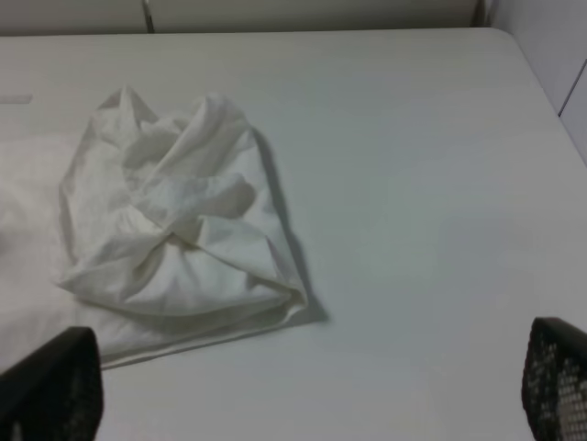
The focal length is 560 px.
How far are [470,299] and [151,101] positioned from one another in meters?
0.368

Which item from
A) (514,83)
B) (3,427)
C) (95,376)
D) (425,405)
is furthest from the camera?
(514,83)

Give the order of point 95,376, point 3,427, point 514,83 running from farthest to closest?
1. point 514,83
2. point 95,376
3. point 3,427

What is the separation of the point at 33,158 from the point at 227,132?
0.590ft

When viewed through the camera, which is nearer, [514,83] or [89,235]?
[89,235]

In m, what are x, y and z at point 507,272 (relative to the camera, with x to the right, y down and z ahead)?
(0.169, 0.041, 0.450)

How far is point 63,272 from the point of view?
38.9cm

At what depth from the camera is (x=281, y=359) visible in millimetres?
395

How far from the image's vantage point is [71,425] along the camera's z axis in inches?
4.43

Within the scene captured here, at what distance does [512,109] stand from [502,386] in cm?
31.7

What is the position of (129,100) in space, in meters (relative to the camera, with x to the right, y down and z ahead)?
(-0.148, -0.107, 0.503)

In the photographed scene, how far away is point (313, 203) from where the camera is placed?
1.618ft

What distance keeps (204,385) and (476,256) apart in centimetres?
23.8

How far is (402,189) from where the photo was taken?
1.664 ft

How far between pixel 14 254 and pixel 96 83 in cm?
22.9

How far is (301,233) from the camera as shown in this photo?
18.51 inches

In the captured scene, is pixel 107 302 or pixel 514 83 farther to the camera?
pixel 514 83

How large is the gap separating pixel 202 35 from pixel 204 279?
37.9cm

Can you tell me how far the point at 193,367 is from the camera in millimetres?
389

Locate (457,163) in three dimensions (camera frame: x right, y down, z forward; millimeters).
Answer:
(153, -54, 532)

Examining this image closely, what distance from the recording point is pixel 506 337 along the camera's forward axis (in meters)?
0.410

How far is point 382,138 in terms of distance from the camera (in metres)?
0.552

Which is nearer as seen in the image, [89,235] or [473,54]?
[89,235]
